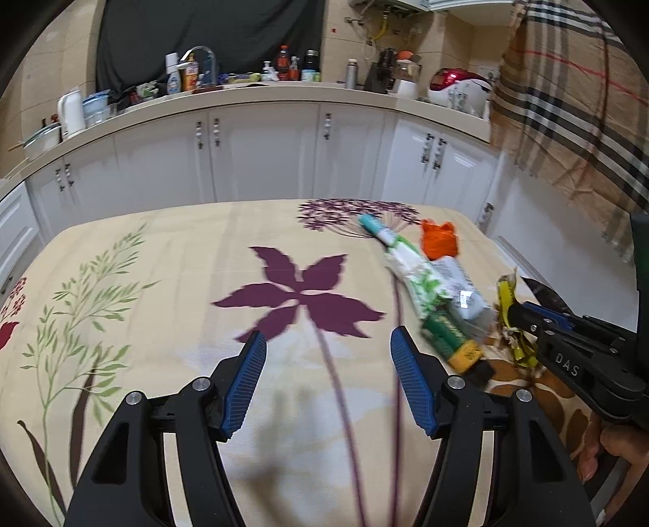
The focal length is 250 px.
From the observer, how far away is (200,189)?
3.000 ft

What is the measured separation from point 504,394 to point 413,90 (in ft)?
4.359

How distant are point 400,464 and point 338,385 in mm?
68

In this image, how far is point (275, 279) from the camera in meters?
0.218

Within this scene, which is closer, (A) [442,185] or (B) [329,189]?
(A) [442,185]

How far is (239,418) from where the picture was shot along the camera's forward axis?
71 millimetres

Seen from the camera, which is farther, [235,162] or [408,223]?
[235,162]

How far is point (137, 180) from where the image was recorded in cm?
77.0

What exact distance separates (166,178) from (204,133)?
249 millimetres

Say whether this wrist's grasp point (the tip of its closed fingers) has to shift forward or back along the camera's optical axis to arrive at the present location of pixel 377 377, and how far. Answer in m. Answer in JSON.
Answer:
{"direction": "forward", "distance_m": 0.024}

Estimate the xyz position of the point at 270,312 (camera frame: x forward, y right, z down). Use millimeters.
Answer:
(190, -45, 32)

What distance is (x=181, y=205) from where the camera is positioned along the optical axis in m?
0.924

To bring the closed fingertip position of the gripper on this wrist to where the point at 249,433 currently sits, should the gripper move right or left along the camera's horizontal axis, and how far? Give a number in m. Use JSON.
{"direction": "left", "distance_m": 0.046}

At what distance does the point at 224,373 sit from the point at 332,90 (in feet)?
3.329

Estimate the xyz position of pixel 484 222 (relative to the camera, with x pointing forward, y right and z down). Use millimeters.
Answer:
(601, 449, -141)

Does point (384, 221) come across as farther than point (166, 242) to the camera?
Yes

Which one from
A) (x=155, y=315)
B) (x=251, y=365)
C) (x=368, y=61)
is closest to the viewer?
(x=251, y=365)

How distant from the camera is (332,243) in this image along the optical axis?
0.265 m

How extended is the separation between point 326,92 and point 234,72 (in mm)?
753

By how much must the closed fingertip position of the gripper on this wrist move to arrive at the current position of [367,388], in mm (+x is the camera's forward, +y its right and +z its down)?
(18, 26, 42)

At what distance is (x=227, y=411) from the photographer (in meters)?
0.065

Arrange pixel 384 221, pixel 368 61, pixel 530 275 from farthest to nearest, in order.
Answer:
pixel 368 61 → pixel 530 275 → pixel 384 221

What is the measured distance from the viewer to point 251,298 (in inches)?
7.82

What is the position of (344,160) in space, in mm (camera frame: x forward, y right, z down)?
(1023, 71, -492)

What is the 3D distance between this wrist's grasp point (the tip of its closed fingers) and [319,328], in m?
0.053

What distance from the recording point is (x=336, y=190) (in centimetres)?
111.9

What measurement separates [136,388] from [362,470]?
158 millimetres
